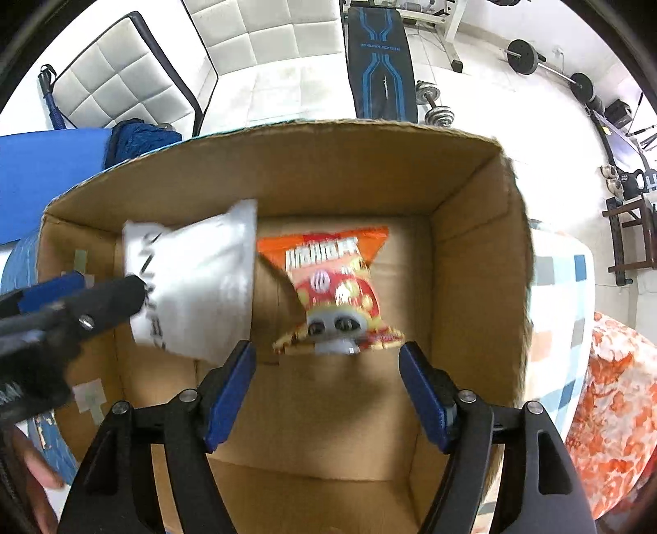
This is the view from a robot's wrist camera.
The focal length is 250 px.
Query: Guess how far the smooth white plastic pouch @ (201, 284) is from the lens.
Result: 14.5 centimeters.
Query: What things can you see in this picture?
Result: A cardboard box holding a snack packet and a silvery-white pouch, black gripper jaws with blue pads, pale quilted chairs, a barbell, dumbbells and a small wooden stool.
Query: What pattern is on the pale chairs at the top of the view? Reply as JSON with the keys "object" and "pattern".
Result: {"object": "chairs", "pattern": "quilted squares"}
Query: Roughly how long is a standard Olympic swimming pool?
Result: 50 metres
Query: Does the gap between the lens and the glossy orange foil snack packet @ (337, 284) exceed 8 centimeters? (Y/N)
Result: Y
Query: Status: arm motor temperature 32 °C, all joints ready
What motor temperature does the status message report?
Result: 32 °C
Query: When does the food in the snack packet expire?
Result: I can't tell the expiry date from this photo.
